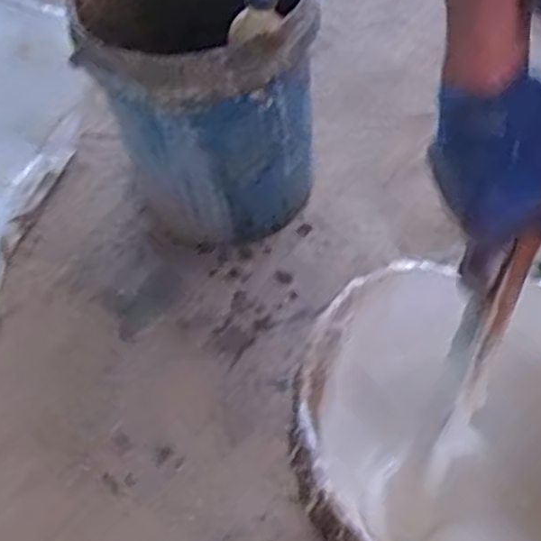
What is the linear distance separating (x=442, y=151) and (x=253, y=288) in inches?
25.99

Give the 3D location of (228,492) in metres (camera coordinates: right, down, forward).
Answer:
(-0.046, 0.260, 0.911)

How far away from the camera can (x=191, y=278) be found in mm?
1099

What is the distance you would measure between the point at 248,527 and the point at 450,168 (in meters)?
0.593

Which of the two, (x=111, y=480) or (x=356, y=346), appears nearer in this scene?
(x=356, y=346)

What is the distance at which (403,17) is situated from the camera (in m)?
1.461

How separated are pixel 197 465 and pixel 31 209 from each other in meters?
0.526

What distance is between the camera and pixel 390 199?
1151 millimetres

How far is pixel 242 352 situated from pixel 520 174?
2.194ft

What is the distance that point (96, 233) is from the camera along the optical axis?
118.6 cm

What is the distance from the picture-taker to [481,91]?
38.1 centimetres

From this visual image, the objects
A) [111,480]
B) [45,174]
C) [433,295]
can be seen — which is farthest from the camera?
[45,174]

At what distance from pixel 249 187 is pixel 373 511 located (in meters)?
0.492

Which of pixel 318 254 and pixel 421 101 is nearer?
pixel 318 254

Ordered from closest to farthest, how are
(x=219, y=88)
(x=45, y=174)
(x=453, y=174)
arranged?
(x=453, y=174)
(x=219, y=88)
(x=45, y=174)

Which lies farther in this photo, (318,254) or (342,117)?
(342,117)

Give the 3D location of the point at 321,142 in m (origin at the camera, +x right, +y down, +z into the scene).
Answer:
(0.093, -0.232, 1.259)

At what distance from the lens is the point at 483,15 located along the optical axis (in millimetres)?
368

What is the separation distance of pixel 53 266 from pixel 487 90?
0.892 m

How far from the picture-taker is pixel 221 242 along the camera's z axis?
1.117 metres

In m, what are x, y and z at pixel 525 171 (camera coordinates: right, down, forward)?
(0.144, -0.056, 0.389)

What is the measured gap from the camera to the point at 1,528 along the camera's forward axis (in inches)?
36.29

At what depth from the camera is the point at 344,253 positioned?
1097mm
